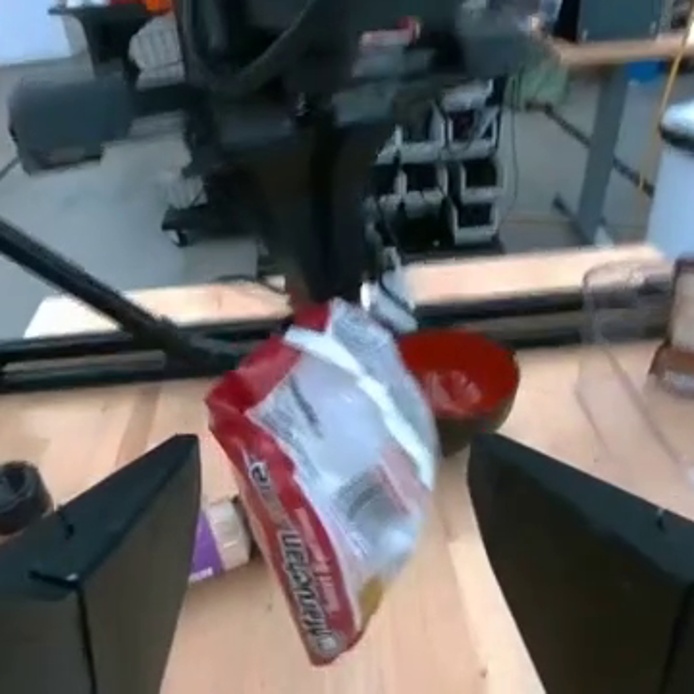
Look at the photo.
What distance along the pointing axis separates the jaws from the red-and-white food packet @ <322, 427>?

Roughly 8.7cm.

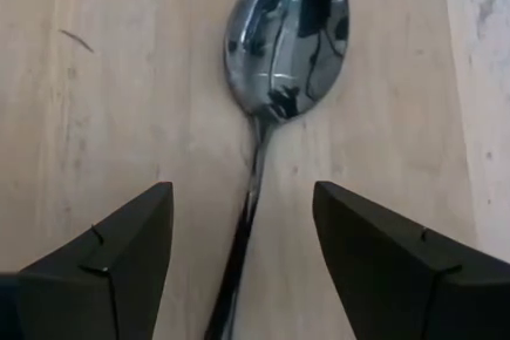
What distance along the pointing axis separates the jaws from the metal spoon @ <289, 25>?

Roughly 2.2cm.

